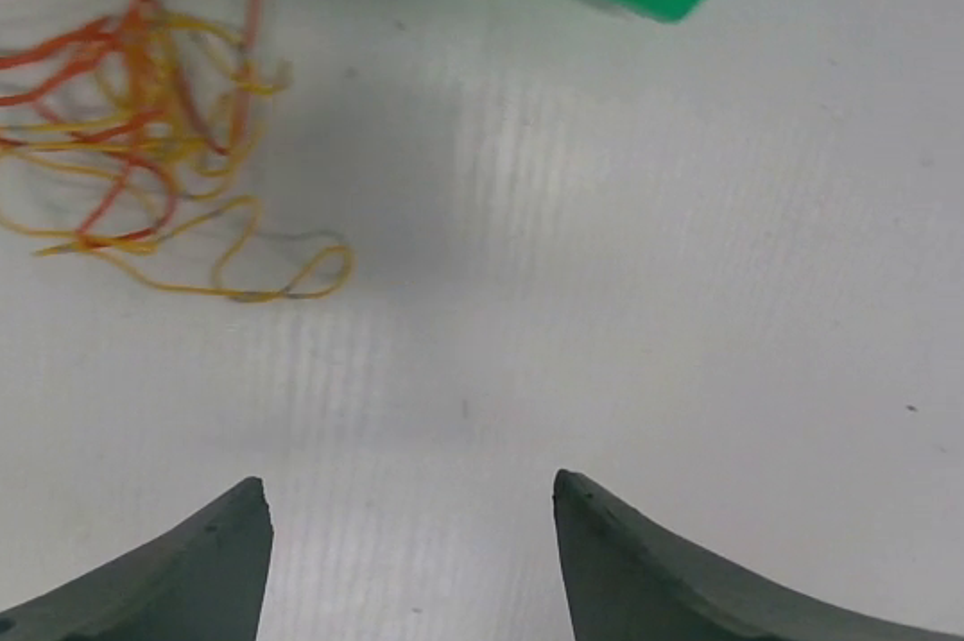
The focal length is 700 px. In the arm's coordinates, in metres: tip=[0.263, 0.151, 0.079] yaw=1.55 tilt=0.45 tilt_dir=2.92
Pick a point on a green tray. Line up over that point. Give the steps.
Green tray: pixel (669, 2)
Spot straight below the gripper: (392, 366)
Error right in the image ≈ 0.058 m
Error up in the image ≈ 0.093 m
Image right, in the arm's axes = (cos(yaw), sin(yaw)) = (cos(1.55), sin(1.55)) = (0.021, 1.000)
Image up, in the arm's axes = (-sin(yaw), cos(yaw)) = (-1.000, 0.021)
Move = error right × image right + error up × image up = 0.058 × (0.021, 1.000) + 0.093 × (-1.000, 0.021) = (-0.092, 0.060) m
Target = tip + move = (0.263, 0.151) + (-0.092, 0.060) = (0.171, 0.211) m
Length of the move = √((-0.092)² + 0.060²) = 0.110 m
Lined up before moving (within 0.02 m)? 0.110 ≥ 0.02, so no
